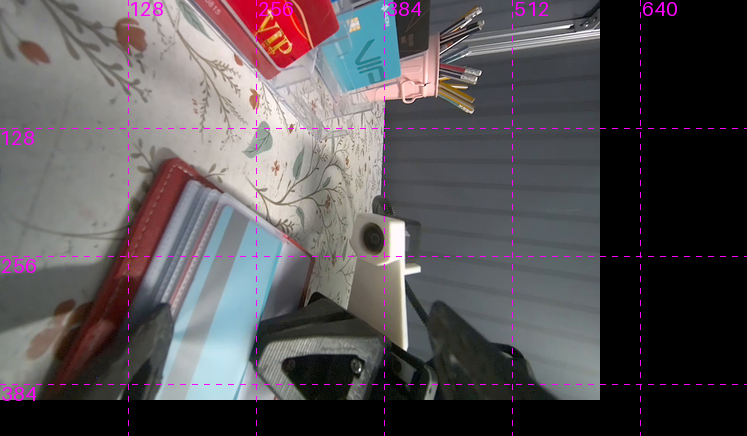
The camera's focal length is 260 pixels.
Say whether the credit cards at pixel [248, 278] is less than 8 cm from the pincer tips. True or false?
true
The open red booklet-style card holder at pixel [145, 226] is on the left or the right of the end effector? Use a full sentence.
To reach the open red booklet-style card holder at pixel [145, 226], the hand has to go left.
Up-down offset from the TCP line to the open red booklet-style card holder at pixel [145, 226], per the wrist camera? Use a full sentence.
In end-effector coordinates, the vertical delta from the gripper's pointing axis to the open red booklet-style card holder at pixel [145, 226] is 2.6 cm up.
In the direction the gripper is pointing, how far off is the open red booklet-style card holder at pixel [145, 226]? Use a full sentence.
The approach depth from the fingertips to the open red booklet-style card holder at pixel [145, 226] is about 1.8 cm.
